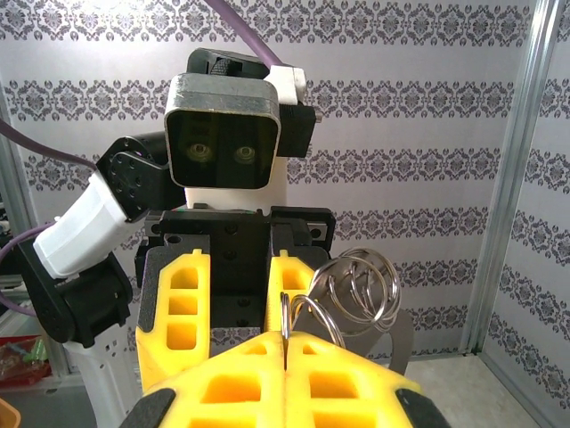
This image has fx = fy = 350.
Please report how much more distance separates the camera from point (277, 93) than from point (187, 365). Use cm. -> Around 2.1 cm, I think.
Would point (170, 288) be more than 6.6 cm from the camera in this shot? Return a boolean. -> true
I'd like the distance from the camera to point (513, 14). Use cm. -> Approximately 66.6 cm.
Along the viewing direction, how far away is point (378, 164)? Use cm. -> Approximately 74.3 cm.
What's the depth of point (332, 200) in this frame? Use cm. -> Its depth is about 76.0 cm.
